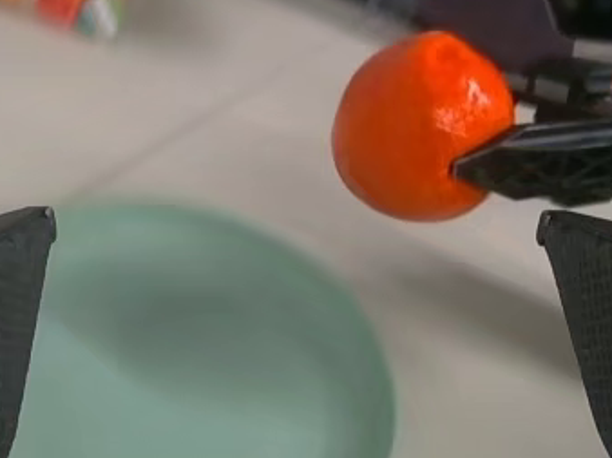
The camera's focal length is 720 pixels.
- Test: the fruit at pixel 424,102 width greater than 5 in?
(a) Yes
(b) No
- b
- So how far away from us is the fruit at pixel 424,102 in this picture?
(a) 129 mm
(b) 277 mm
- b
